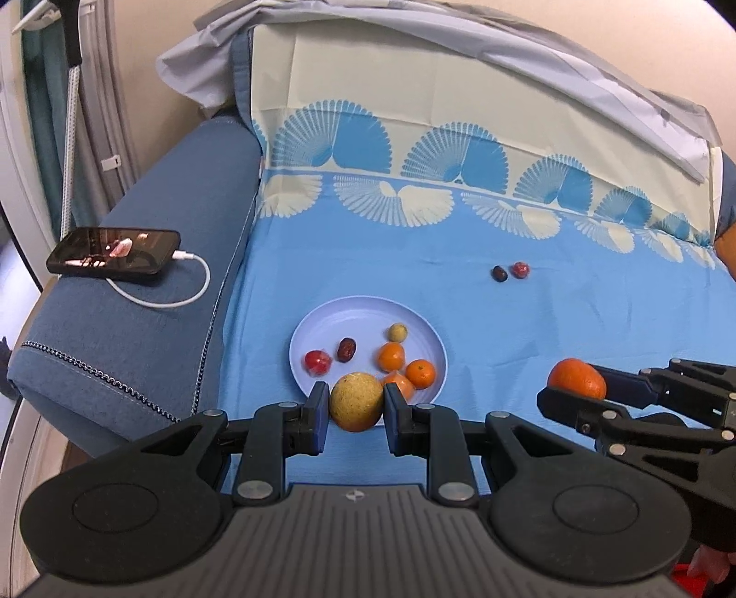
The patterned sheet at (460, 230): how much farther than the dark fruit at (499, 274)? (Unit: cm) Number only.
10.2

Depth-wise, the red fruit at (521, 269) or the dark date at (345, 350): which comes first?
dark date

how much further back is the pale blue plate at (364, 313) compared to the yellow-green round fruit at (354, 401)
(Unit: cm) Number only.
36.0

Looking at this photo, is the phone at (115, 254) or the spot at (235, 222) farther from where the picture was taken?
spot at (235, 222)

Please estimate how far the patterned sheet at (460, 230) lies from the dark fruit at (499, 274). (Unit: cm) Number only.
15.0

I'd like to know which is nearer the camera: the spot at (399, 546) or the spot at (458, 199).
spot at (399, 546)

